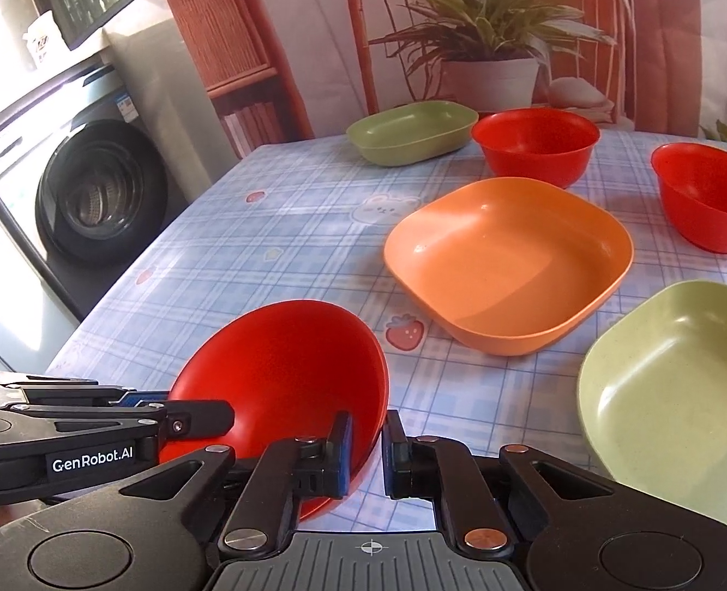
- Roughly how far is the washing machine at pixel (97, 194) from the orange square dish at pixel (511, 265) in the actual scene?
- The estimated distance from the orange square dish at pixel (511, 265) to the washing machine at pixel (97, 194) is 1358 mm.
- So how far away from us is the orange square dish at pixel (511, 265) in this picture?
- In camera coordinates, the orange square dish at pixel (511, 265) has a depth of 271 mm.
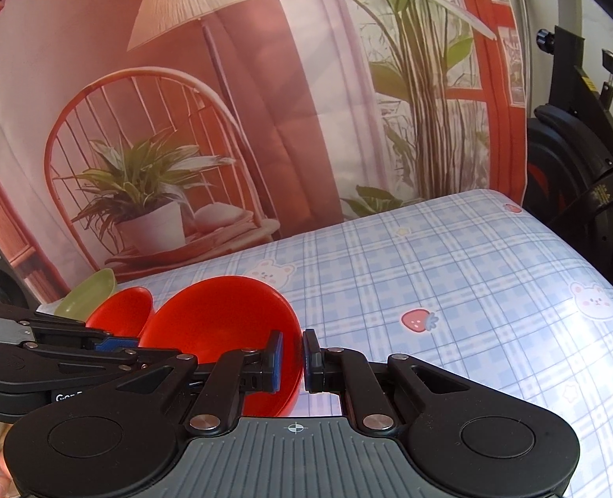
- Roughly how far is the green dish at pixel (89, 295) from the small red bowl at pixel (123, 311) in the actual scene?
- The estimated distance from the small red bowl at pixel (123, 311) to the green dish at pixel (89, 295) is 184 mm.
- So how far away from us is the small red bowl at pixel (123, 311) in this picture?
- In camera coordinates, the small red bowl at pixel (123, 311) has a depth of 297 mm.
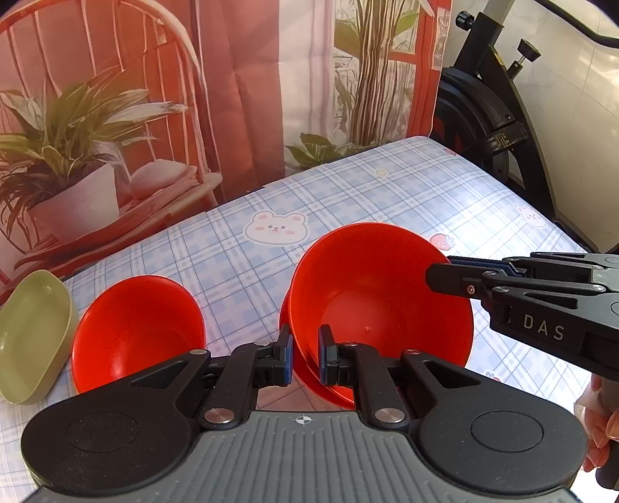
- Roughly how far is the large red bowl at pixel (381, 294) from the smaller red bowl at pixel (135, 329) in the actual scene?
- The estimated distance from the smaller red bowl at pixel (135, 329) to the large red bowl at pixel (381, 294) is 200 mm.
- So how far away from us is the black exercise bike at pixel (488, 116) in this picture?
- In camera coordinates, the black exercise bike at pixel (488, 116) has a depth of 521 mm.
